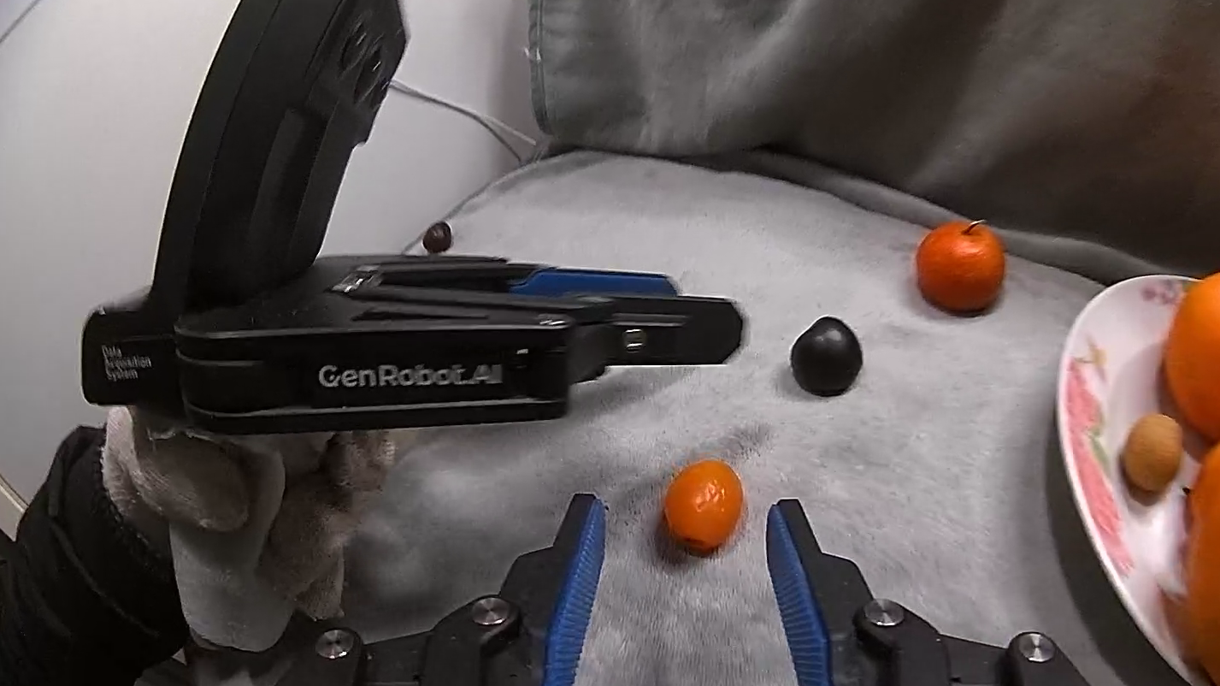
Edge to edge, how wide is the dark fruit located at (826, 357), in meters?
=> 0.028 meters
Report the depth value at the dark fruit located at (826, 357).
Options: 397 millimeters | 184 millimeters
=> 184 millimeters
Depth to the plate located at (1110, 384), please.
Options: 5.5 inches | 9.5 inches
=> 5.5 inches
